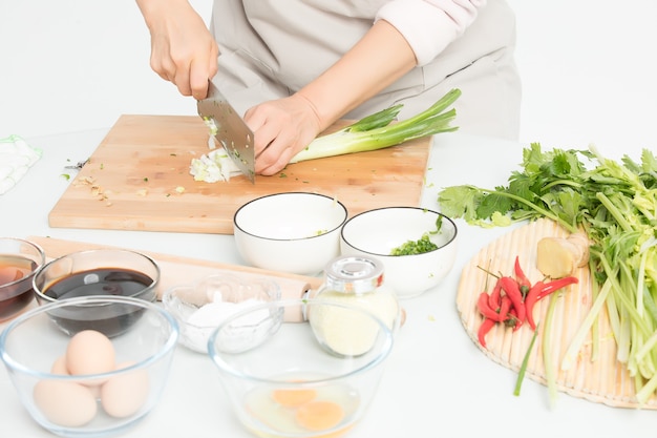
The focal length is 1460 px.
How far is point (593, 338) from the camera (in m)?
1.353
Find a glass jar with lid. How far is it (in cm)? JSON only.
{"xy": [357, 293], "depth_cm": 132.4}
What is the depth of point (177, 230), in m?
1.623
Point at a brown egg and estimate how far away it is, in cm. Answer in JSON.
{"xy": [65, 402], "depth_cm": 121.9}
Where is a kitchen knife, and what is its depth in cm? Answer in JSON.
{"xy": [229, 130], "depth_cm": 174.2}
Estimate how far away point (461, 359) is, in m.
1.353
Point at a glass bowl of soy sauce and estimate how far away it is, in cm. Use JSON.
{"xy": [97, 284], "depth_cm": 139.4}
